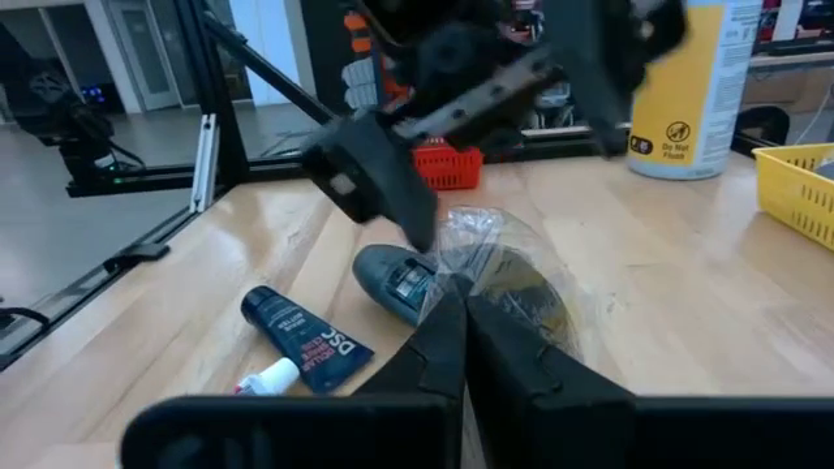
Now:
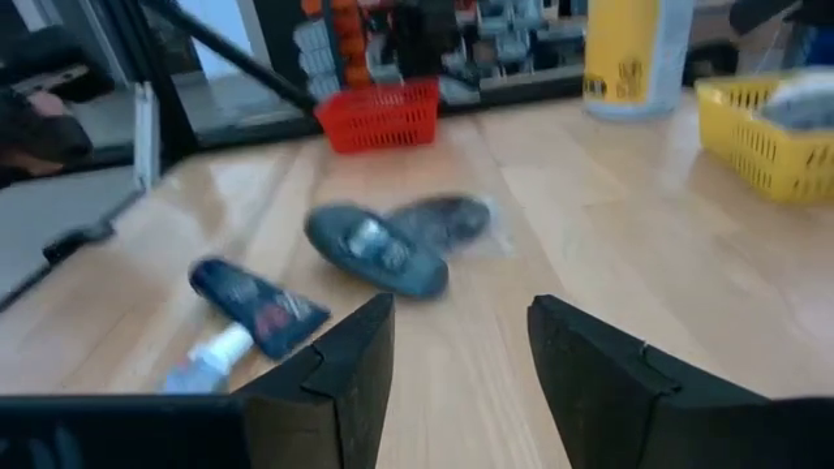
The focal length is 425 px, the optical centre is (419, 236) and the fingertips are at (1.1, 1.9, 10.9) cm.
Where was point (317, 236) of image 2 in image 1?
[364, 276]
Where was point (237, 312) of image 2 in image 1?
[284, 343]
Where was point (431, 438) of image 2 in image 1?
out of view
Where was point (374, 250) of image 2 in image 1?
[420, 295]
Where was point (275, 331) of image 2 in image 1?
[319, 366]
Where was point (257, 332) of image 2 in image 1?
[302, 365]
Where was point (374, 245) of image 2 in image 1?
[420, 290]
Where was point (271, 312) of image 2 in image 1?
[317, 346]
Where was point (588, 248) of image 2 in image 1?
[633, 310]
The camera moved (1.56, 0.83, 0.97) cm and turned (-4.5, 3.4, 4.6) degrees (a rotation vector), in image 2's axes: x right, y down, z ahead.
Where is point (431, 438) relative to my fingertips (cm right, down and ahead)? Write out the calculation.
Match in image 1: out of view, so can't triangulate
Depth by eye ≈ 19.0 cm
Right of the camera = (x - centre x) * depth / focal length = (431 - 419) * 19.0 / 425 = 0.5 cm
Down from the camera = (y - centre y) * depth / focal length = (438 - 236) * 19.0 / 425 = 9.0 cm
Offset = (right, down, depth) - fingertips = (0.5, 9.0, 19.0) - (1.1, 1.9, 10.9) = (-0.6, 7.1, 8.1) cm
Between the fingers? no
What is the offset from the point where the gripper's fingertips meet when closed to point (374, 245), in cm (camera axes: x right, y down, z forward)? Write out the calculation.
Match in image 1: (420, 290)
Lens distortion: small
With the camera's turn undone = (420, 290) rotated by (4.5, -3.4, -4.6) degrees = (398, 257)
Shift in x = 398 - 374 = 24 px
Pixels from centre = 398 - 419 = -21 px
Depth = (focal length * move right - pixels from centre * move ahead) / shift = (425 * 1.56 - (-21) * 0.97) / 24 = (663 - (-20.37)) / 24 = 683.37 / 24 = 28.5 cm
Right of the camera = (x - centre x) * depth / focal length = (374 - 419) * 28.5 / 425 = -3.0 cm
Down from the camera = (y - centre y) * depth / focal length = (245 - 236) * 28.5 / 425 = 0.6 cm
Offset = (right, down, depth) - fingertips = (-3.0, 0.6, 28.5) - (1.1, 1.9, 10.9) = (-4.1, -1.3, 17.6) cm
Between the fingers? no
